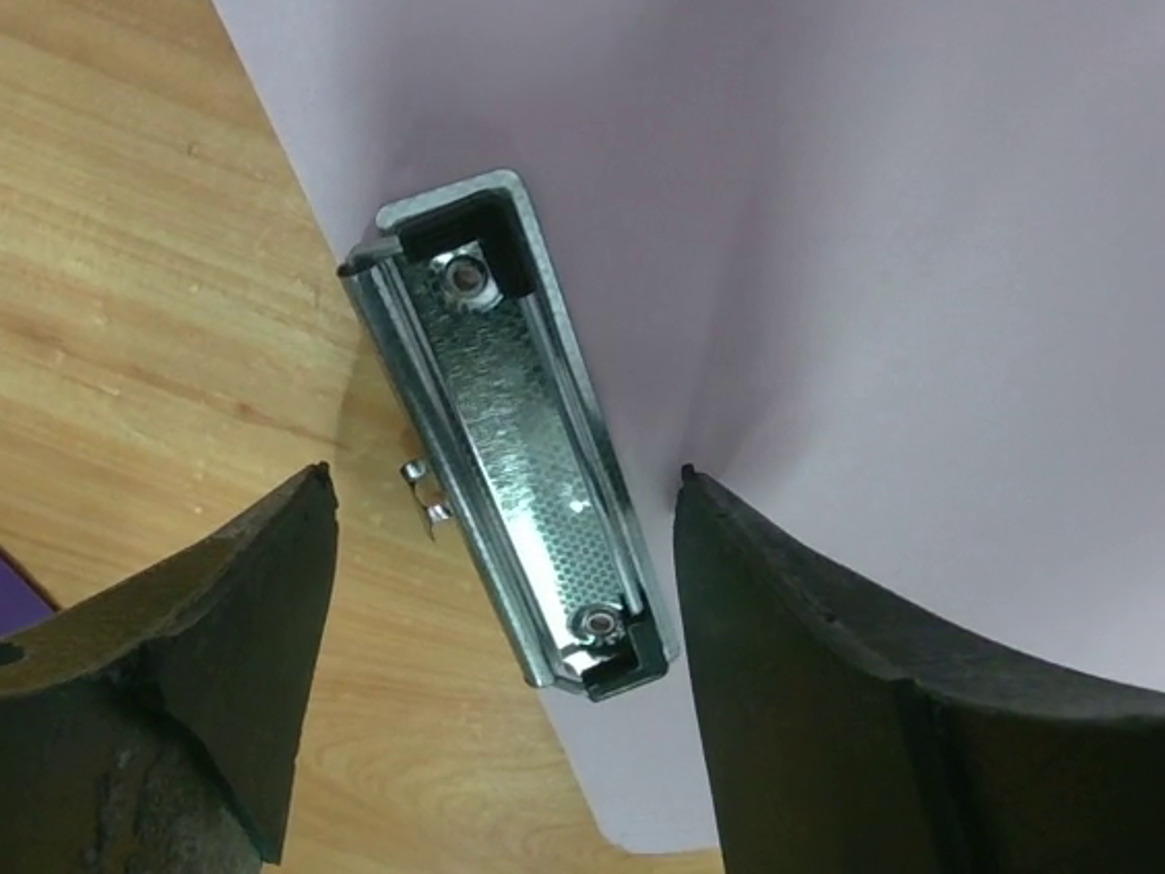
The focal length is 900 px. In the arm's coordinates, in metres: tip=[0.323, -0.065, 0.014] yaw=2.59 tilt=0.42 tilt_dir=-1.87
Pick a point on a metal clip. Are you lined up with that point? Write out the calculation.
Metal clip: at (509, 430)
Going straight down, the gripper lands at: (503, 491)
Gap right in the image ≈ 0.001 m
Gap up in the image ≈ 0.014 m
Image right, in the arm's axes = (cos(yaw), sin(yaw)) = (cos(2.59), sin(2.59)) = (-0.852, 0.524)
Image up, in the arm's axes = (-sin(yaw), cos(yaw)) = (-0.524, -0.852)
Move = gap right * image right + gap up * image up = 0.001 * (-0.852, 0.524) + 0.014 * (-0.524, -0.852) = (-0.008, -0.011) m
Target = tip + move = (0.323, -0.065) + (-0.008, -0.011) = (0.315, -0.076) m
Length of the move = sqrt((-0.008)^2 + (-0.011)^2) = 0.014 m
Lined up (within 0.02 m)? 0.014 < 0.02, so yes
